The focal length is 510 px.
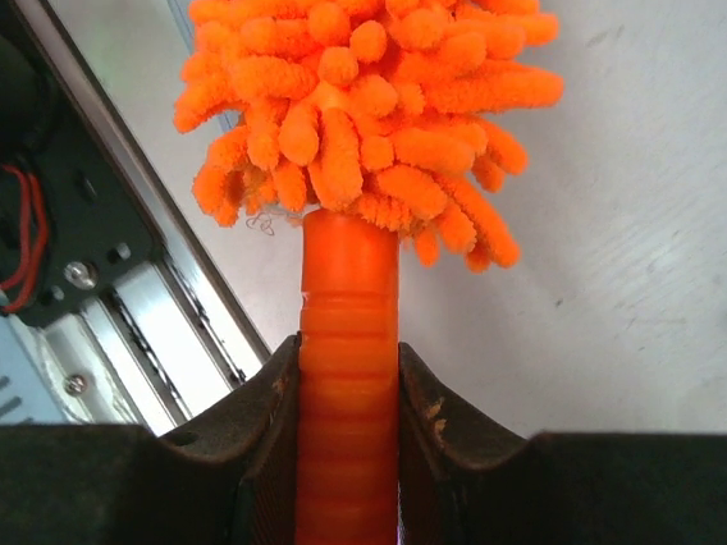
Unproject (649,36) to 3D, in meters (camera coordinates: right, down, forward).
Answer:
(0.138, -0.114, 0.249)

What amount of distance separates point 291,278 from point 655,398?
176 mm

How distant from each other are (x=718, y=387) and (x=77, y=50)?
1.121 ft

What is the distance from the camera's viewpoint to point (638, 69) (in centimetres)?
24.7

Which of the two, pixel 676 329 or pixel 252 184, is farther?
pixel 676 329

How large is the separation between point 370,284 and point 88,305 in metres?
0.167

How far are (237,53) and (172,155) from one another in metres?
0.146

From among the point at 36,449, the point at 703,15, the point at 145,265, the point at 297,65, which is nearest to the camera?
the point at 36,449

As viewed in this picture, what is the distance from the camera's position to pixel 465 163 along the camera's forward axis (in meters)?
0.107

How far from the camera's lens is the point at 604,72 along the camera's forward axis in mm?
247

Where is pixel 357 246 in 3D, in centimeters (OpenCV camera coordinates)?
(-0.1, -0.6, 11.9)

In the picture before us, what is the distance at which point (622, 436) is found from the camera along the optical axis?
0.116ft

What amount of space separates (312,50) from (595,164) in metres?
0.178

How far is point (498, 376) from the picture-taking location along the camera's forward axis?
23.0cm

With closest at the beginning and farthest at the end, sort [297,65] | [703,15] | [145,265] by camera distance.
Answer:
[297,65], [145,265], [703,15]

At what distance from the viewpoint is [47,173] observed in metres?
0.227

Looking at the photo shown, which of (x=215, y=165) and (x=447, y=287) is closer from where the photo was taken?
(x=215, y=165)

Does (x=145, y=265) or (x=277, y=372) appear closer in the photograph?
(x=277, y=372)

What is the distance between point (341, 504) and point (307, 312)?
0.144 ft

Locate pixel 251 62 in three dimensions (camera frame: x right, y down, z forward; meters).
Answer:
(-0.023, -0.043, 0.104)

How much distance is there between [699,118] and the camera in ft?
0.804

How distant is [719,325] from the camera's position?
234 mm

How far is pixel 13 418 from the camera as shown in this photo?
0.729ft
